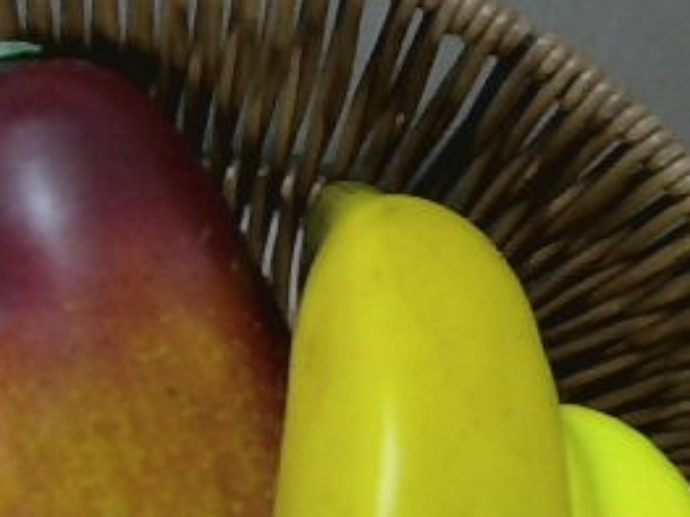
From the camera's point of view, is the red-yellow fruit located at column 72, row 363 or the basket located at column 623, row 211 farther away? the basket
Depth to the point at column 142, row 331, please. No need to be exact. Write numbers in words. seven inches
Which is farther out, the point at column 87, row 219 or the point at column 447, row 471? the point at column 87, row 219
So how far away from us is the point at column 415, row 95 in this picture? No need to be exact. Write numbers in words. nine inches
If you stretched a string from the basket located at column 623, row 211 straight to the red-yellow fruit located at column 72, row 363, how long would it be? No need to be exact. Write numbers in words. four inches
which one is more distant the point at column 491, row 287 or the point at column 628, row 166 the point at column 628, row 166
